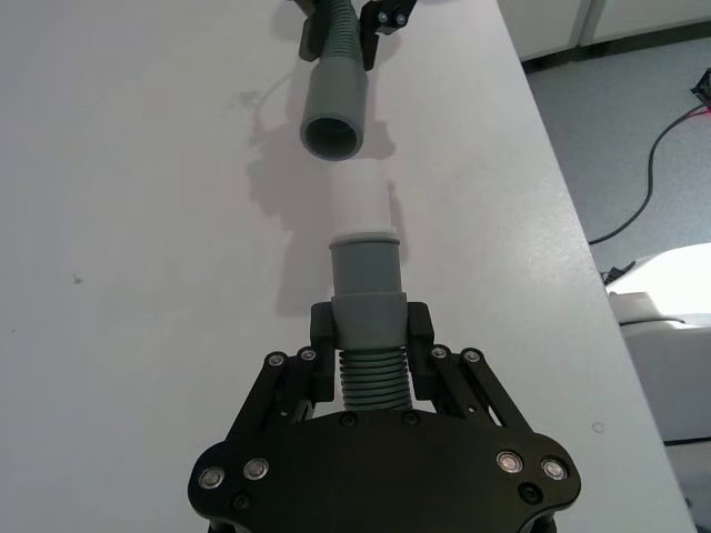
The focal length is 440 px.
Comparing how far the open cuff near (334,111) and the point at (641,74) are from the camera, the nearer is the open cuff near (334,111).
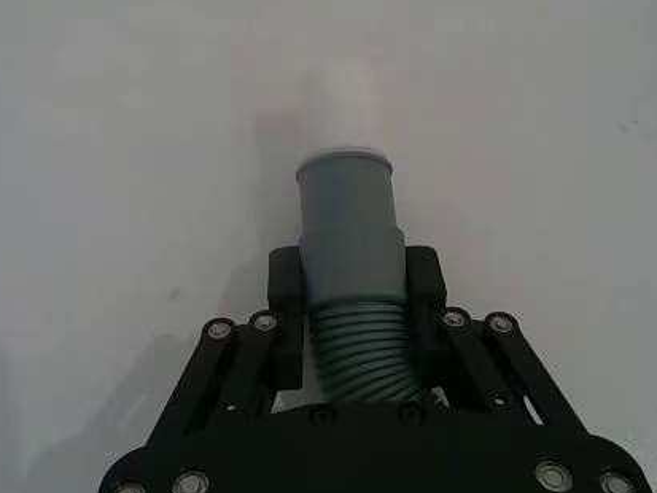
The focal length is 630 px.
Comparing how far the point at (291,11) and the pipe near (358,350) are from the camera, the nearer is the pipe near (358,350).
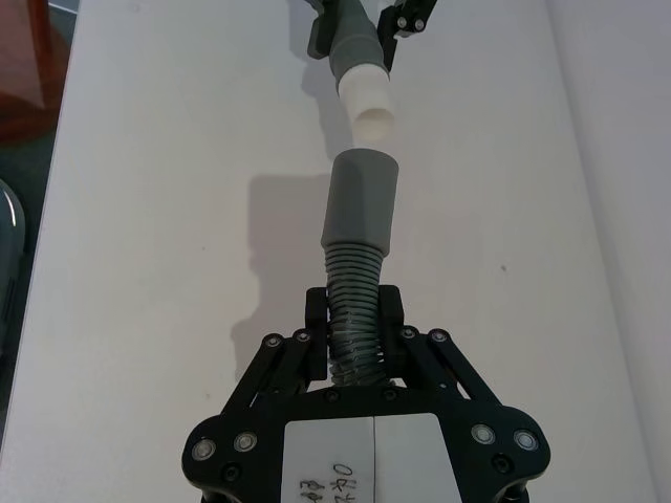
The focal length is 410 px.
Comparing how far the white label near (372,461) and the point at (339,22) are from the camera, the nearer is the white label near (372,461).
